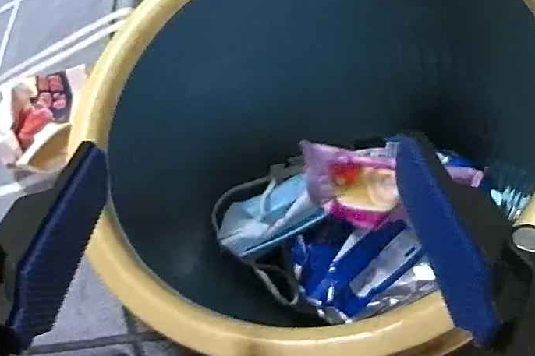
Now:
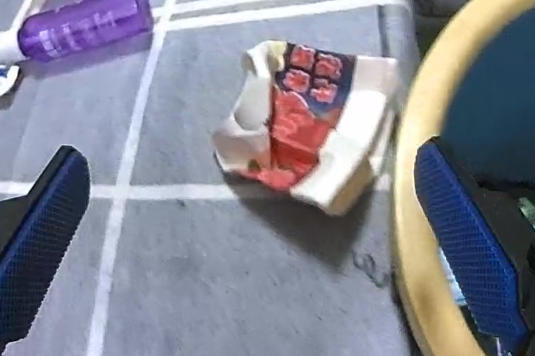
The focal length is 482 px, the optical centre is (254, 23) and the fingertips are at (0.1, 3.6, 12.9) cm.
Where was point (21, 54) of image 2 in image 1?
out of view
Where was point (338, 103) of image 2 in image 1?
[68, 106]
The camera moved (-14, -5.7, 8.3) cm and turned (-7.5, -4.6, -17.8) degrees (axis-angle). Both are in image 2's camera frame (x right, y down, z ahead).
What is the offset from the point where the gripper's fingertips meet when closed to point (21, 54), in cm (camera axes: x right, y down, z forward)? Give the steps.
In image 1: out of view, so can't triangulate
Depth ≈ 28.8 cm
Right of the camera ≈ -15.2 cm
Down from the camera ≈ 2.0 cm
From the fingertips = (right, down, depth) - fingertips = (-15.2, 2.0, 28.8) - (0.1, 3.6, 12.9) = (-15.3, -1.6, 15.9) cm
Between the fingers? no
